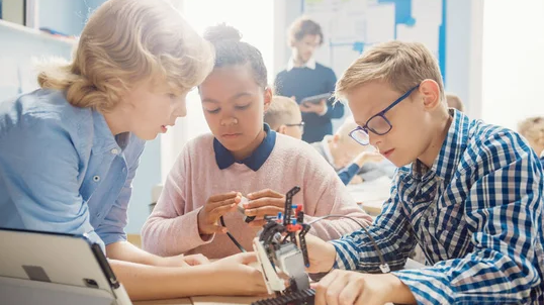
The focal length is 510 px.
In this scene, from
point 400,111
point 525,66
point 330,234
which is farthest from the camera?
point 525,66

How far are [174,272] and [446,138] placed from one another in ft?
2.19

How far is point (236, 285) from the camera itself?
104 centimetres

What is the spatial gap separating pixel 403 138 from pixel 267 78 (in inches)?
23.2

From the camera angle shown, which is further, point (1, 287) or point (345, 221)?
point (345, 221)

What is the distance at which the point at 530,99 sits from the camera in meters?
4.47

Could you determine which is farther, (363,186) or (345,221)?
(363,186)

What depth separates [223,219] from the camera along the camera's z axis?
1572mm

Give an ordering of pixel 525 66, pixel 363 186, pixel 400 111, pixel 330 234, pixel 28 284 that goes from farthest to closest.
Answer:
pixel 525 66 → pixel 363 186 → pixel 330 234 → pixel 400 111 → pixel 28 284

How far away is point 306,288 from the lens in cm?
95

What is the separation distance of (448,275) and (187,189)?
2.94 ft

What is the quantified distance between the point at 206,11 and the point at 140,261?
3852mm

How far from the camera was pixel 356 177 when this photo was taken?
3.92m

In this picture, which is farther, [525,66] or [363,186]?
[525,66]

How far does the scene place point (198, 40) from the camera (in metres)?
1.21

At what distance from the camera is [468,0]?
15.4 ft

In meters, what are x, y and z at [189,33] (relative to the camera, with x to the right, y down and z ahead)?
(-0.19, -0.27, 1.17)

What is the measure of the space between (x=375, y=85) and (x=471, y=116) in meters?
3.82

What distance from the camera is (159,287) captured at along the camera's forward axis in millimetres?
1026

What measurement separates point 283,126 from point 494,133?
150 cm

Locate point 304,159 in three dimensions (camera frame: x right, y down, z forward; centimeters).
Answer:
(10, 2, 162)

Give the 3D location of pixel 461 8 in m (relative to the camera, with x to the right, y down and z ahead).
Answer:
(1.74, -1.32, 4.70)

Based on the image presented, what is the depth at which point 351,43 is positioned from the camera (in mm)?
4939
